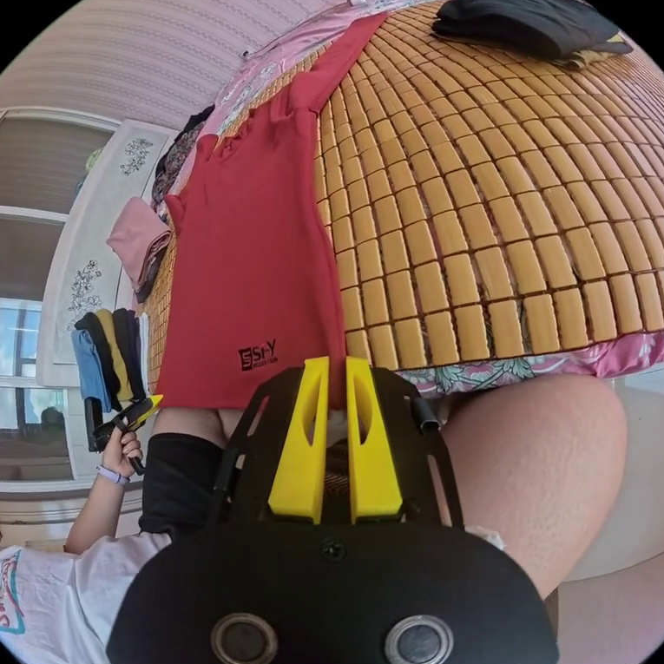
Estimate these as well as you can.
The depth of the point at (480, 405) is 15.8 cm.
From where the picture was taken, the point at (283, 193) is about 28.5 cm away.
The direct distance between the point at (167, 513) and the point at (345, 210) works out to 46.9 cm.
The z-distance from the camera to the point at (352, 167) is 23.2 cm.
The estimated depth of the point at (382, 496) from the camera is 5.6 cm.
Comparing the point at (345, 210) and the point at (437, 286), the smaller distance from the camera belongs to the point at (437, 286).
